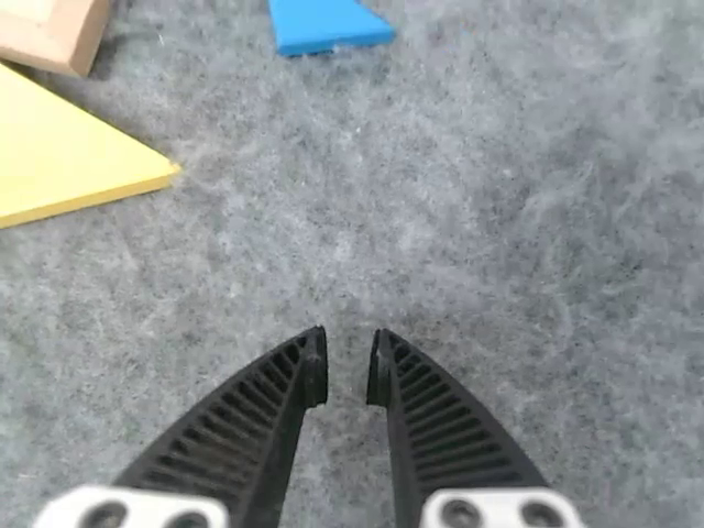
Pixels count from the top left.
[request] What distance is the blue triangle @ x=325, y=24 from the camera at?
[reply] 14.2 cm
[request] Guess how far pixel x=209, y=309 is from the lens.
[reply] 13.8 cm
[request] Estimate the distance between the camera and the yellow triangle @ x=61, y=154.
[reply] 13.4 cm
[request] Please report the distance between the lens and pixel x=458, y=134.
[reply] 14.9 cm
